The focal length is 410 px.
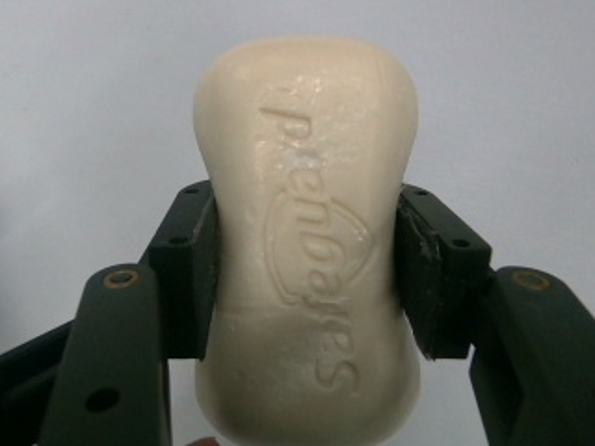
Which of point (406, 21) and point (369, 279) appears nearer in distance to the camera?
point (369, 279)

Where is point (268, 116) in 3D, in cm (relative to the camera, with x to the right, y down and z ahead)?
(-0.6, -2.1, 7.8)

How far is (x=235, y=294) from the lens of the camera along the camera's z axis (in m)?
0.085

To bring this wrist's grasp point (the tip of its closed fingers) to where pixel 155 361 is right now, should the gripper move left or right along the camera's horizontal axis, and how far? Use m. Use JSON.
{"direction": "left", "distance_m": 0.019}

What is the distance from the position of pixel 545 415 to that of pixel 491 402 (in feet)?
0.068

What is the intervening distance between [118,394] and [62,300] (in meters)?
0.142

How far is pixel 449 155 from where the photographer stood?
0.624ft

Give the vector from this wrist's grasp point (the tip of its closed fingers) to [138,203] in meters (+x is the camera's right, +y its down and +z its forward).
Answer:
(-0.070, -0.004, 0.068)

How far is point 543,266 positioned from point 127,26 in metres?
0.223

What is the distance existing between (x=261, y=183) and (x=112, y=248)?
4.72 inches

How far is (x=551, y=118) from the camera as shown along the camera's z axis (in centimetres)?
19.6

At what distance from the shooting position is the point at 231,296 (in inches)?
3.39

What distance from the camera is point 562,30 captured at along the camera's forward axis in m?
0.202

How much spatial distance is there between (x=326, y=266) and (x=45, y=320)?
0.145m

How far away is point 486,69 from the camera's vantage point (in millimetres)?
197

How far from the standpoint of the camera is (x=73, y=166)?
6.93 inches

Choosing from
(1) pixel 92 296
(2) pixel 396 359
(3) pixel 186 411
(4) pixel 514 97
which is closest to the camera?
(1) pixel 92 296

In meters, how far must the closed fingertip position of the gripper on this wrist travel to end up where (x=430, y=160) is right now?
0.105

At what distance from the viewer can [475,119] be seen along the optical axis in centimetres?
19.3

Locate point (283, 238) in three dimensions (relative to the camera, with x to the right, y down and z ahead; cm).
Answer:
(-0.3, 0.3, 8.1)

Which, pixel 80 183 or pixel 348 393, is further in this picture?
pixel 80 183

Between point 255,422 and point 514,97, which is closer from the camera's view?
point 255,422

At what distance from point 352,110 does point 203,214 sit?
1.47 inches

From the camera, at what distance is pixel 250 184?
0.080 metres

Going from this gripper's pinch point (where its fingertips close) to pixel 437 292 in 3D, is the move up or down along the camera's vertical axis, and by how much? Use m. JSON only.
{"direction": "down", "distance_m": 0.018}

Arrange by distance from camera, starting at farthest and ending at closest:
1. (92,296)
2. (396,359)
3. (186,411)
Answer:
(186,411) > (396,359) > (92,296)

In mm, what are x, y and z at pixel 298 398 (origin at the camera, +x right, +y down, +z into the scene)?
(0, 36, 83)
